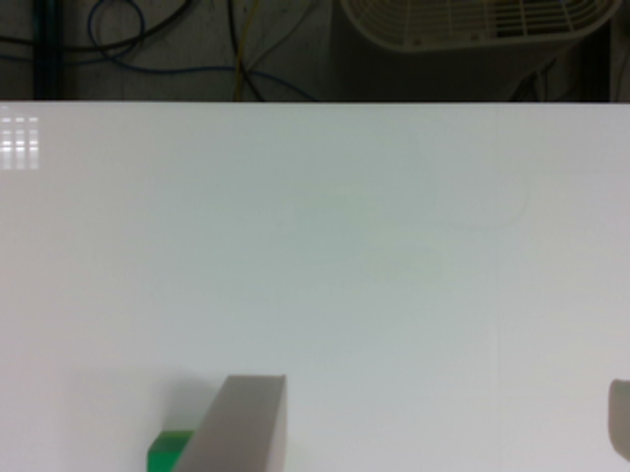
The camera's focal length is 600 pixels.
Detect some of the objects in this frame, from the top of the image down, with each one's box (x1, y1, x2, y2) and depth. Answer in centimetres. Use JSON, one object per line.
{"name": "black cable", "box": [0, 0, 193, 53], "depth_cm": 124.8}
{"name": "beige plastic appliance", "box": [331, 0, 620, 100], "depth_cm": 81.7}
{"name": "green block", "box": [148, 431, 193, 472], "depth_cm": 30.8}

